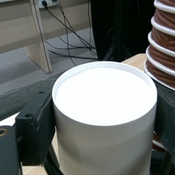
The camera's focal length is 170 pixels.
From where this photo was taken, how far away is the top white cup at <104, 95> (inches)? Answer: The depth is 3.4 inches.
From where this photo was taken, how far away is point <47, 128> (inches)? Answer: The depth is 3.2 inches.
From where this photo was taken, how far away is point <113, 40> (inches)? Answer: The depth is 52.3 inches.
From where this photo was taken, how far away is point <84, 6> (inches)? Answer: The depth is 59.1 inches.
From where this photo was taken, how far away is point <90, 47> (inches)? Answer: The depth is 71.9 inches.
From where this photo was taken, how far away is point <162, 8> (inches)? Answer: The depth is 4.6 inches.
